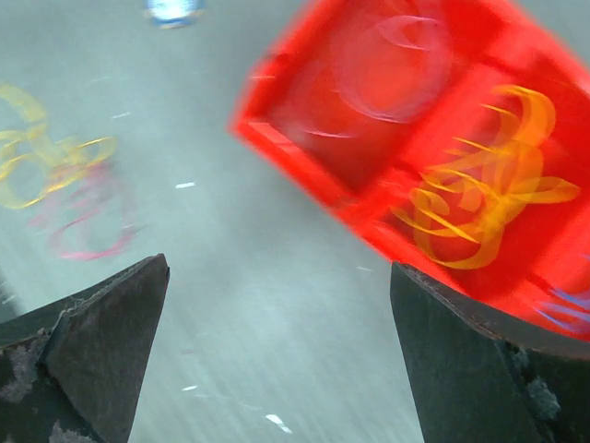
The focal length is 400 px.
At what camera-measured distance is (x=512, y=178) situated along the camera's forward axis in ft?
1.105

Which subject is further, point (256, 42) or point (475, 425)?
point (256, 42)

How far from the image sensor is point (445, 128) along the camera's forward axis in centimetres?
26.3

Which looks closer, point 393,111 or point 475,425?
point 475,425

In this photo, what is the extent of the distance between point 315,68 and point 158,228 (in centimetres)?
19.2

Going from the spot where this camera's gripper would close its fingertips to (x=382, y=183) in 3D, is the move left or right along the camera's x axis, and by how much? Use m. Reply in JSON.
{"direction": "right", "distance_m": 0.066}

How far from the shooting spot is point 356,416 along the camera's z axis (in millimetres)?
371

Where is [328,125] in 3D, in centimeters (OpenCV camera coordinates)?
(2.8, -8.0, 33.6)

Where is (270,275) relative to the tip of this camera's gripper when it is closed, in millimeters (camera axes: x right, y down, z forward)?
(-15, 31, 205)

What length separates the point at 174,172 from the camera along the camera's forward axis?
0.343 m

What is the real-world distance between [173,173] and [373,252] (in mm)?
188

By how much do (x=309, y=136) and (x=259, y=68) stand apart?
7.0 centimetres

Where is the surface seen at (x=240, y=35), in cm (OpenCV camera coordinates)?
(-4.6, -15.5, 33.0)

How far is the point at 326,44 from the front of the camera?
0.325 metres

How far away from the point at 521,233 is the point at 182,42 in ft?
1.032

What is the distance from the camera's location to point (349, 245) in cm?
35.3

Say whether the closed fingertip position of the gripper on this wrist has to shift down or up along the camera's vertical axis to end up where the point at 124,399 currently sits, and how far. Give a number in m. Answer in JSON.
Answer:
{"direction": "down", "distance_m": 0.034}

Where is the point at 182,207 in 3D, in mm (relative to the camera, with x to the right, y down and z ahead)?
(-98, -13, 346)

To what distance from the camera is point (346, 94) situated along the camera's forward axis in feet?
1.095

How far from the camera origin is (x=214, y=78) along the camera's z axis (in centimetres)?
33.4

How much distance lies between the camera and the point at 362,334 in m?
0.362

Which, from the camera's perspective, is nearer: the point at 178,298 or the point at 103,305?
the point at 103,305

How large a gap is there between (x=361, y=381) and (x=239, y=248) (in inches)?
6.55

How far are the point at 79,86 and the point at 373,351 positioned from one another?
0.347 metres

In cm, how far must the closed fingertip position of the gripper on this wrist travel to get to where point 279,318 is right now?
22.1
